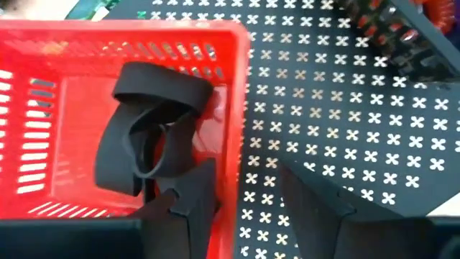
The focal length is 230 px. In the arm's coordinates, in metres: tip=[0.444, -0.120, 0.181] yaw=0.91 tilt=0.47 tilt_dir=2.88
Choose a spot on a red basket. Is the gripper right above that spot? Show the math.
Red basket: pixel (65, 57)
Going straight down, the gripper lands at: (257, 162)
Error right in the image ~ -0.107 m
Error up in the image ~ 0.061 m
Image right, in the arm's axes = (cos(yaw), sin(yaw)) = (cos(0.91), sin(0.91)) = (0.614, 0.790)
Image up, in the arm's axes = (-sin(yaw), cos(yaw)) = (-0.790, 0.614)
Move = error right * image right + error up * image up = -0.107 * (0.614, 0.790) + 0.061 * (-0.790, 0.614) = (-0.114, -0.047) m
Target = tip + move = (0.444, -0.120) + (-0.114, -0.047) = (0.330, -0.167) m
Distance to move = sqrt((-0.114)**2 + (-0.047)**2) = 0.123 m
Lined up (within 0.02 m)? 0.123 >= 0.02, so no
